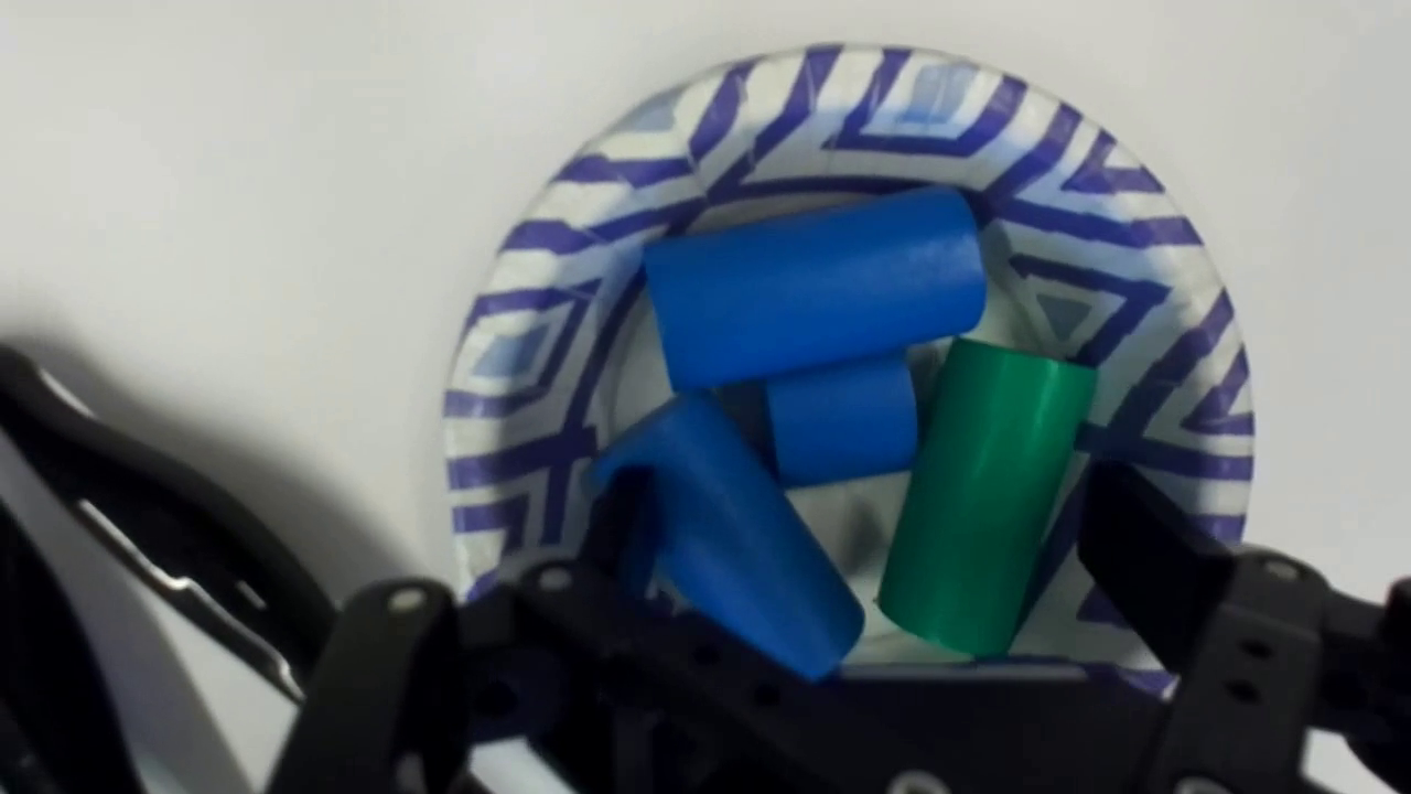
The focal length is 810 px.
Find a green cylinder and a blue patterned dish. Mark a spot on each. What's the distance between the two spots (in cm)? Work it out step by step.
Green cylinder: pixel (992, 495), depth ≈ 16.0 cm
Blue patterned dish: pixel (530, 242), depth ≈ 14.2 cm
Difference in the image plane ≈ 9.9 cm
Depth difference = 16.0 − 14.2 = 1.8 cm
Total distance = √(difference in the image plane² + depth difference²) = √(9.9² + 1.8²) = 10.1 cm
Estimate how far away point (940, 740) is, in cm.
8.5
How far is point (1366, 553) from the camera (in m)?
0.193
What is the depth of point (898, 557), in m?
0.171
